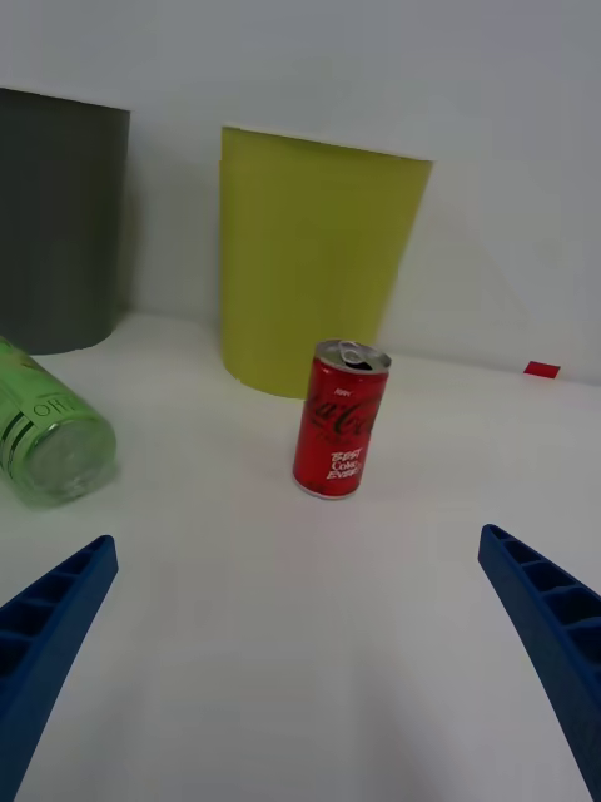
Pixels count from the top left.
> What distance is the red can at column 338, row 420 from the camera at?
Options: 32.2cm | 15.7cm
32.2cm
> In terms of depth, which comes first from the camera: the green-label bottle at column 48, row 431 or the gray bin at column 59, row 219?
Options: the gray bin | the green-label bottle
the green-label bottle
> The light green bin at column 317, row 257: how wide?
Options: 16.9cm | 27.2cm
16.9cm
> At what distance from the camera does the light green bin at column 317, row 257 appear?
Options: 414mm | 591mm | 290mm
414mm
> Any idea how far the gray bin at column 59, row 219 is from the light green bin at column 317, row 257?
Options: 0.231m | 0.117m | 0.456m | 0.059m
0.231m
